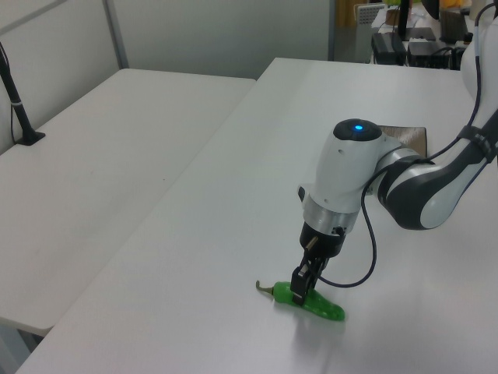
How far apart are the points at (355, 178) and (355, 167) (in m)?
0.019
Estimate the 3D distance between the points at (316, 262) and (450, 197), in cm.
24.8
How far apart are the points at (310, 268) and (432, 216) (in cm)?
22.3
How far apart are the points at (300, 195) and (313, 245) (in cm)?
9.5
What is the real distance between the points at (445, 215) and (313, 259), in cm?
22.5
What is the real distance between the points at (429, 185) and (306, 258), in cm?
24.1
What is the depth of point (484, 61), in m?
0.705
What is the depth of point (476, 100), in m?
0.705
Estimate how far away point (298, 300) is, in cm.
85.5
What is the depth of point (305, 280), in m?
0.793
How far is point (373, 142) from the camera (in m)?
0.689
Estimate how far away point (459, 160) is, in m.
0.680
